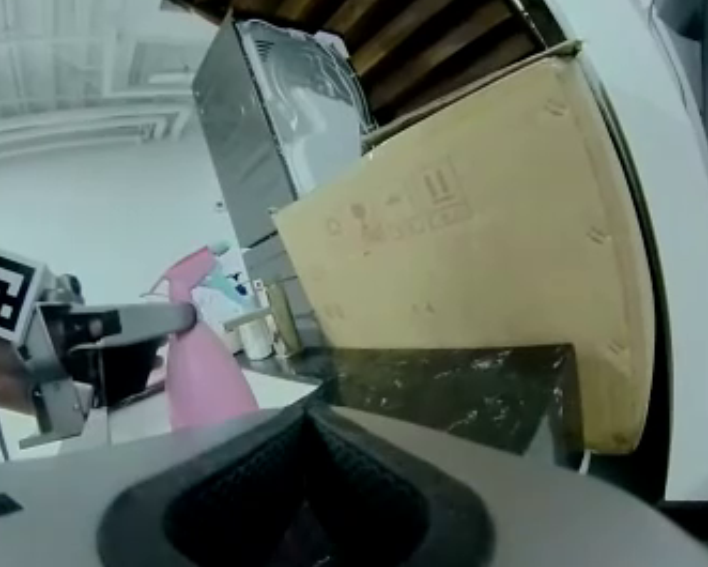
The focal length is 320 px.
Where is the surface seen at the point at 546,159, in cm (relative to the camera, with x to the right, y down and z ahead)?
(18.4, -11.1, 27.4)

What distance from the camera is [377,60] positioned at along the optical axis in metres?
1.81

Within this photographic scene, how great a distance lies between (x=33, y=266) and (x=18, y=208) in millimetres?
2674

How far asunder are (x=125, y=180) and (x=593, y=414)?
3027 millimetres

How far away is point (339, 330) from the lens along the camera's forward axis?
0.60 m

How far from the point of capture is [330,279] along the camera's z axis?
55.2 centimetres

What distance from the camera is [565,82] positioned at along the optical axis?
233 mm

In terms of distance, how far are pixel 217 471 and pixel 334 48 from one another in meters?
1.60

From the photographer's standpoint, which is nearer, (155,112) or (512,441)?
(512,441)

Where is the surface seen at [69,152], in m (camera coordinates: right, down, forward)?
(-2.280, -1.007, 1.883)

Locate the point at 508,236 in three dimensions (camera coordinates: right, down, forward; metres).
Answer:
(0.164, -0.047, 0.330)

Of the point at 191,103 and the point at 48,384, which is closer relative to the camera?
the point at 48,384

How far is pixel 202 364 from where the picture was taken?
0.27 metres

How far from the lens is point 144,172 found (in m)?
2.32

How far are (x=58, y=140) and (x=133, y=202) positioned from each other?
2.611ft

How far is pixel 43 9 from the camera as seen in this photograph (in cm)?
95.3

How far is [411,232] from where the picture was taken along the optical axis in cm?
39.9

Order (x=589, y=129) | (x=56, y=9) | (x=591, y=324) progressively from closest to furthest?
(x=589, y=129)
(x=591, y=324)
(x=56, y=9)

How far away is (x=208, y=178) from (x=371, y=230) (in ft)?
9.28

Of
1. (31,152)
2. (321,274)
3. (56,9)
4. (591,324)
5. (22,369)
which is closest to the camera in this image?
(22,369)

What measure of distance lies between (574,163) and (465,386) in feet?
0.78

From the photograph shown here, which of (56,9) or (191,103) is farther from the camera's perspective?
(191,103)

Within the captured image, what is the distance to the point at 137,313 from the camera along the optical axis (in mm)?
248
